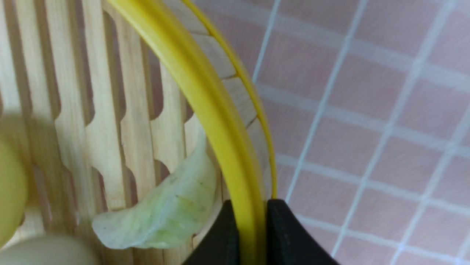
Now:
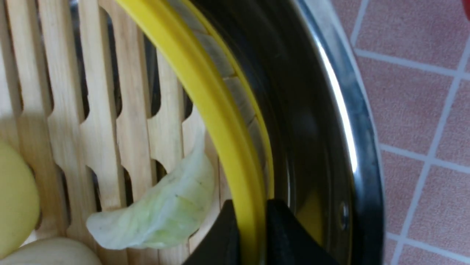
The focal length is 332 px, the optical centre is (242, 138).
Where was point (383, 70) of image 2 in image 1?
out of view
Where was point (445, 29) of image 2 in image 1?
out of view
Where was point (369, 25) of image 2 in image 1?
out of view
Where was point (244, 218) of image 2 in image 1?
moved
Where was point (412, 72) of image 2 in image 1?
out of view
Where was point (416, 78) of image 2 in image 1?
out of view
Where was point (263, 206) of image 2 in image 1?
on the gripper
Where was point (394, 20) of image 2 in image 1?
out of view
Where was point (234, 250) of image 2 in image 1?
on the gripper
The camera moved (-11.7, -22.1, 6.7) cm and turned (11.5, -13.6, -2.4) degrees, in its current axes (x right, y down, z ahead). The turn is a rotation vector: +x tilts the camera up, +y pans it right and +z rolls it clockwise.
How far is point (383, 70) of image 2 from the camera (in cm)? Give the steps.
Match in image 1: out of view, so can't triangulate
Estimated depth ~ 14.9 cm
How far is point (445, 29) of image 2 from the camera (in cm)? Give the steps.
Match in image 1: out of view, so can't triangulate
Estimated depth ~ 14.2 cm
